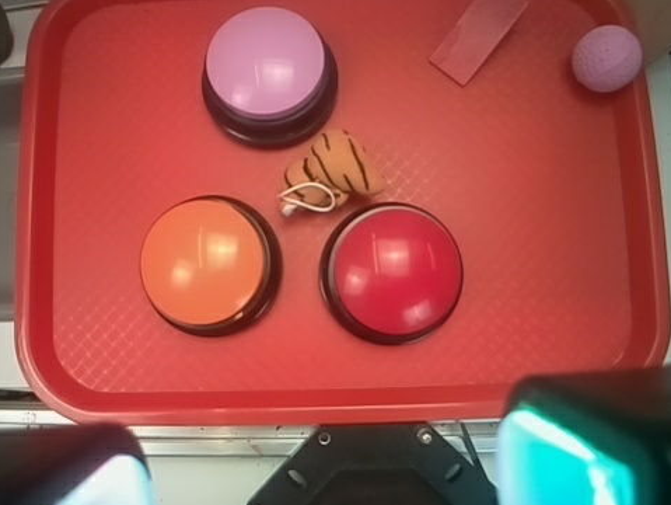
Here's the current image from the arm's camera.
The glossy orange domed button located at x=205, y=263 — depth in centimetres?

26

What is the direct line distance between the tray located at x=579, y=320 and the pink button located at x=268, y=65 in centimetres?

25

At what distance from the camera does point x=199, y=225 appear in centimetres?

27

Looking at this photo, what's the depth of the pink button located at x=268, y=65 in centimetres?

28

